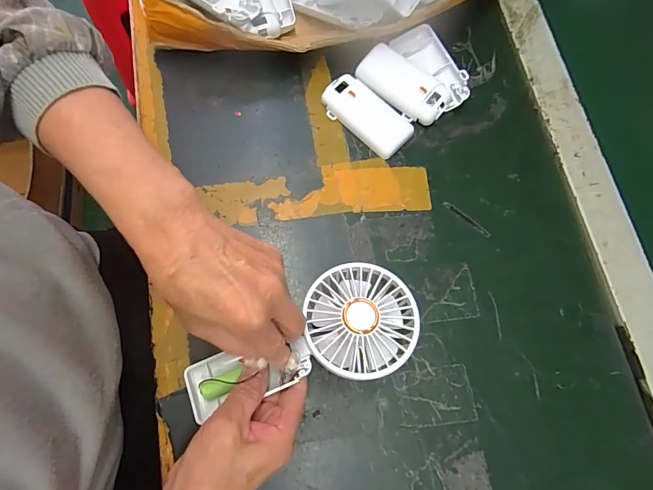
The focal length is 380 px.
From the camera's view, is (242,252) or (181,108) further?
(181,108)

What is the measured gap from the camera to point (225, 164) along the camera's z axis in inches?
14.21

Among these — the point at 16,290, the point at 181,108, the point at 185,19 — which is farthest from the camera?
the point at 181,108

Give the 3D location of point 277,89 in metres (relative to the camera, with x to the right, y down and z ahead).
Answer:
(-0.052, -0.161, 0.386)

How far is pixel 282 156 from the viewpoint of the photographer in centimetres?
36.7

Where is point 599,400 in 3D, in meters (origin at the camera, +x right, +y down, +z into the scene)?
(0.225, 0.129, 0.330)

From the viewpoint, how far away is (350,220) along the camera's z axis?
0.36 metres

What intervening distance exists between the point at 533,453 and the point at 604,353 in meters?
0.11

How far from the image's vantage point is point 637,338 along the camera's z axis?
340 millimetres

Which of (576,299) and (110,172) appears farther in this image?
(576,299)

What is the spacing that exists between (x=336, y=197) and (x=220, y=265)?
16.7 centimetres

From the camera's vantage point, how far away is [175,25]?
1.106 ft

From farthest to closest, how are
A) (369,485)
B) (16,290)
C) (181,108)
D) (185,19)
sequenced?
(181,108) → (185,19) → (369,485) → (16,290)

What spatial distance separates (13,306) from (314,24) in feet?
1.19

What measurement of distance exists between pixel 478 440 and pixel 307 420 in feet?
0.46

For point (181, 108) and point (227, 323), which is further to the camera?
point (181, 108)

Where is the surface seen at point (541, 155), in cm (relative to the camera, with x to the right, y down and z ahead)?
(20.6, -8.6, 38.1)

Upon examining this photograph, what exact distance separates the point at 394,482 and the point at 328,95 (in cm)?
34.9

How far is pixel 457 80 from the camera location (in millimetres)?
382

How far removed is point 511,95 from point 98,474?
0.50 m

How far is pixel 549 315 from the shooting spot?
34.8 cm

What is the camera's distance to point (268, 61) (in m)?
0.39

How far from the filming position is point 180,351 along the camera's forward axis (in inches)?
12.29
